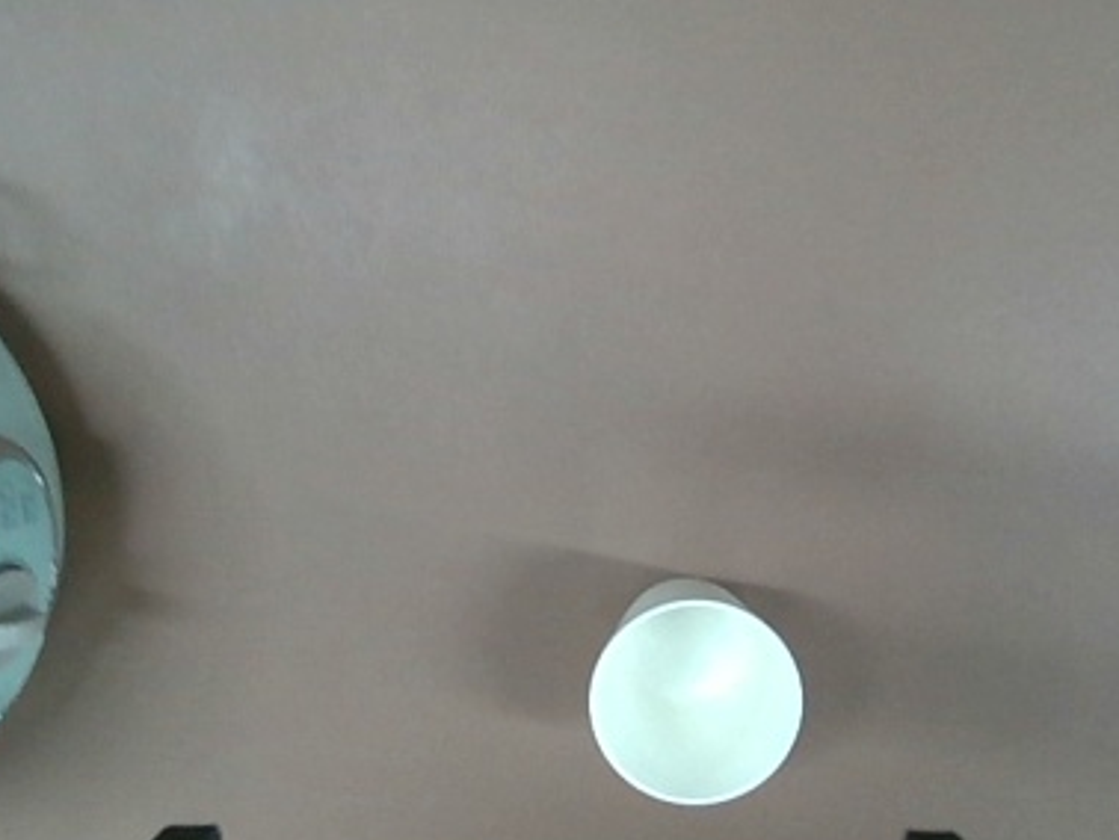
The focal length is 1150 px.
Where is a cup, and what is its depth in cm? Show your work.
Pixel: (694, 681)
Edge pixels: (608, 647), (790, 753)
Size in the image = sqrt((790 - 608)**2 + (753 - 647)**2) = 211 px
Physical size ~ 7.7 cm
Depth = focal length * physical size / size in the image = 1150 * 7.7 / 211 = 42.0 cm
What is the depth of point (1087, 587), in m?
0.497
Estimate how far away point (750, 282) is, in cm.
48.1
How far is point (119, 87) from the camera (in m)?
0.470
